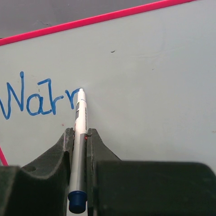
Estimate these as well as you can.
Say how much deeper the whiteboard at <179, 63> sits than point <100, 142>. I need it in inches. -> 3.1 inches
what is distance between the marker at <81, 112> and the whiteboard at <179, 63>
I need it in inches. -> 4.1 inches
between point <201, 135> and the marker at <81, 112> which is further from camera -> point <201, 135>
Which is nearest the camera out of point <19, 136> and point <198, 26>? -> point <198, 26>
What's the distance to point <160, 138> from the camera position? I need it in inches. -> 8.5 inches
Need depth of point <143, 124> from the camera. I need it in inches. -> 8.3 inches
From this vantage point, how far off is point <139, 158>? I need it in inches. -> 8.9 inches
